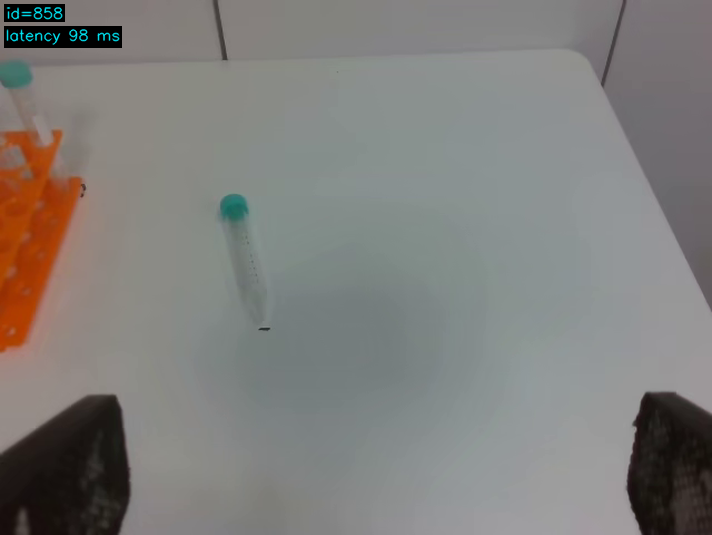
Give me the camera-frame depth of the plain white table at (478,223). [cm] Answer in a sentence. The plain white table at (478,223) has a depth from the camera of 52.0 centimetres.
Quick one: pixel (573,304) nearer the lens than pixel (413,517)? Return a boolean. false
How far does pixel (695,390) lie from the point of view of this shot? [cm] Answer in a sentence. Seen from the camera, pixel (695,390) lies at a depth of 42.7 centimetres.
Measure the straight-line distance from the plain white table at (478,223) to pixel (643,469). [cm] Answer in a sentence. distance from the plain white table at (478,223) to pixel (643,469) is roughly 41.7 centimetres
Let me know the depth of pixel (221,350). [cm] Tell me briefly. The photo places pixel (221,350) at a depth of 44.4 centimetres.
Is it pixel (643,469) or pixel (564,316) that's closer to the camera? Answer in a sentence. Pixel (643,469) and pixel (564,316) differ in depth, and the closer of them is pixel (643,469).
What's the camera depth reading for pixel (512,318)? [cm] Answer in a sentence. The distance between the camera and pixel (512,318) comes out to 46.2 centimetres.
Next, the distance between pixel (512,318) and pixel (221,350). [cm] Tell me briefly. The distance separating pixel (512,318) and pixel (221,350) is roughly 19.6 centimetres.
